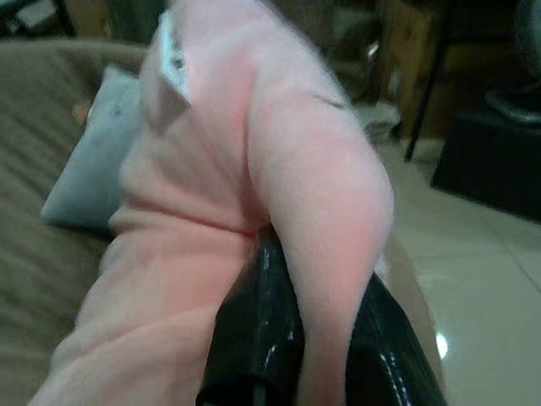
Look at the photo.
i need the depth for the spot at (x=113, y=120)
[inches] 19.3 in
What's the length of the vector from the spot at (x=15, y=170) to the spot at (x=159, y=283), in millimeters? 457 mm
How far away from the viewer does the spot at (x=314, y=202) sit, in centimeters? 7.0 cm
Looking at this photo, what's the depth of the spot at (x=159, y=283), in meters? 0.108 m
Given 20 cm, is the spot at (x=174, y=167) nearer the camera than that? yep
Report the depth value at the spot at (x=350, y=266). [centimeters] 6.2 cm
